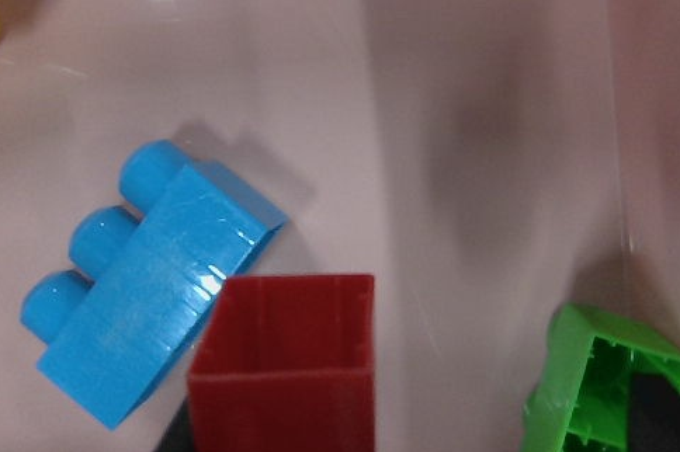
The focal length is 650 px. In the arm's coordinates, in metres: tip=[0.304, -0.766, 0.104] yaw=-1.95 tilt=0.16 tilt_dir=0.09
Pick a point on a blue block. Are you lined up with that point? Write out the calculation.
Blue block: at (115, 320)
Going straight down, the gripper lands at: (426, 309)
Error right in the image ≈ -0.110 m
Error up in the image ≈ 0.003 m
Image right, in the arm's axes = (cos(yaw), sin(yaw)) = (cos(-1.95), sin(-1.95)) = (-0.370, -0.929)
Image up, in the arm's axes = (-sin(yaw), cos(yaw)) = (0.929, -0.370)
Move = error right × image right + error up × image up = -0.110 × (-0.370, -0.929) + 0.003 × (0.929, -0.370) = (0.043, 0.101) m
Goal = tip + move = (0.304, -0.766) + (0.043, 0.101) = (0.347, -0.665) m
Length of the move = √(0.043² + 0.101²) = 0.110 m
Lined up (within 0.02 m)? 0.110 ≥ 0.02, so no
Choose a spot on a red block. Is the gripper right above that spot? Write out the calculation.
Red block: at (278, 421)
Going straight down, the gripper lands at: (426, 309)
Error right in the image ≈ -0.026 m
Error up in the image ≈ 0.008 m (as if seen from straight overhead; perspective puts the point's pixel below the landing spot)
Image right, in the arm's axes = (cos(yaw), sin(yaw)) = (cos(-1.95), sin(-1.95)) = (-0.370, -0.929)
Image up, in the arm's axes = (-sin(yaw), cos(yaw)) = (0.929, -0.370)
Move = error right × image right + error up × image up = -0.026 × (-0.370, -0.929) + 0.008 × (0.929, -0.370) = (0.017, 0.021) m
Goal = tip + move = (0.304, -0.766) + (0.017, 0.021) = (0.321, -0.745) m
Length of the move = √(0.017² + 0.021²) = 0.027 m
Lined up (within 0.02 m)? 0.027 ≥ 0.02, so no
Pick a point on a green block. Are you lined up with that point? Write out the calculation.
Green block: at (575, 414)
Going straight down, the gripper lands at: (426, 309)
Error right in the image ≈ 0.046 m
Error up in the image ≈ -0.024 m
Image right, in the arm's axes = (cos(yaw), sin(yaw)) = (cos(-1.95), sin(-1.95)) = (-0.370, -0.929)
Image up, in the arm's axes = (-sin(yaw), cos(yaw)) = (0.929, -0.370)
Move = error right × image right + error up × image up = 0.046 × (-0.370, -0.929) + (-0.024) × (0.929, -0.370) = (-0.039, -0.034) m
Goal = tip + move = (0.304, -0.766) + (-0.039, -0.034) = (0.265, -0.800) m
Length of the move = √((-0.039)² + (-0.034)²) = 0.052 m
Lined up (within 0.02 m)? 0.052 ≥ 0.02, so no
